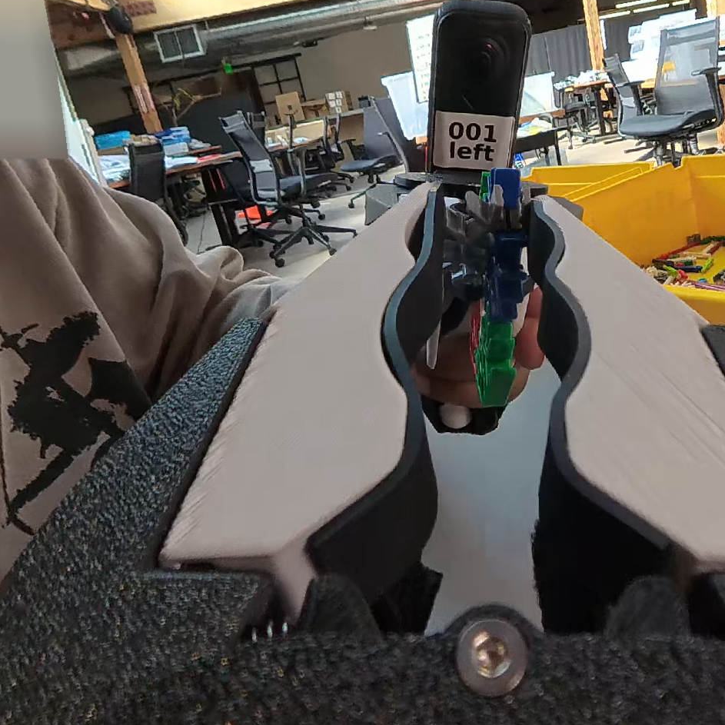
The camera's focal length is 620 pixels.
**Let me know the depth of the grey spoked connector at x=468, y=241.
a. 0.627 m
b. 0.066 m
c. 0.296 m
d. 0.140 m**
d

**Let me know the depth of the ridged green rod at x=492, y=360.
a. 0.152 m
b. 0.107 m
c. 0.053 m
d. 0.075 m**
a

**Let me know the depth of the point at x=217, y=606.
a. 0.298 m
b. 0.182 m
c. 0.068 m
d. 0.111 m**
c

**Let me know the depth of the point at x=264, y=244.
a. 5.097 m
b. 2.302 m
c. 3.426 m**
a

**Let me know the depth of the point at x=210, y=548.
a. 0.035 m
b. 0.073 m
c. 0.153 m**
b

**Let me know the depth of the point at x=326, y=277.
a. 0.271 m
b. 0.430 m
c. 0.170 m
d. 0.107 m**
d

